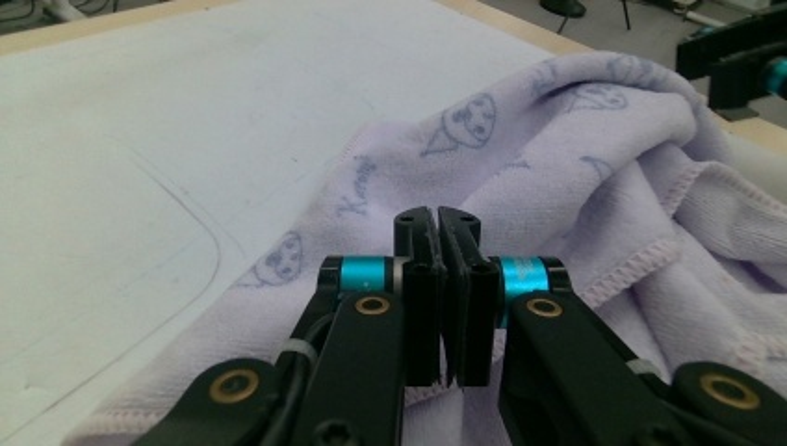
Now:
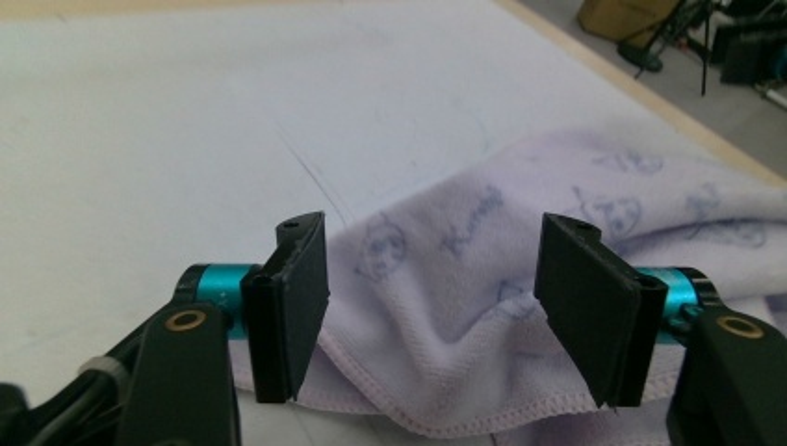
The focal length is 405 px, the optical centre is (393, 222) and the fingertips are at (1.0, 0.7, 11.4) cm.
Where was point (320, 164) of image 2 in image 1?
[185, 184]
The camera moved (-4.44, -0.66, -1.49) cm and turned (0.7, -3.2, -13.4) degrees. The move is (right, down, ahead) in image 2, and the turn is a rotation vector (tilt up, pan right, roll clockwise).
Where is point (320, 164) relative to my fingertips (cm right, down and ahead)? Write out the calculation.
In image 1: (185, 184)
Lens distortion: small
With the camera's turn undone = (185, 184) rotated by (-0.7, 3.2, 13.4) degrees = (226, 147)
Shift in x = 226 − 320 = -94 px
Pixels from centre = 226 − 393 = -167 px
Depth = (focal length × move right − pixels from centre × move ahead) / shift = (405 × (-4.44) − (-167) × (-1.49)) / (-94) = (-1798.2 − 248.83) / (-94) = -2047.03 / (-94) = 21.8 cm
Right of the camera = (x − centre x) × depth / focal length = (320 − 393) × 21.8 / 405 = -3.9 cm
Down from the camera = (y − centre y) × depth / focal length = (164 − 222) × 21.8 / 405 = -3.1 cm
Offset = (right, down, depth) − fingertips = (-3.9, -3.1, 21.8) − (1.0, 0.7, 11.4) = (-4.9, -3.8, 10.4) cm
If I closed now, would that point be between the fingertips? no
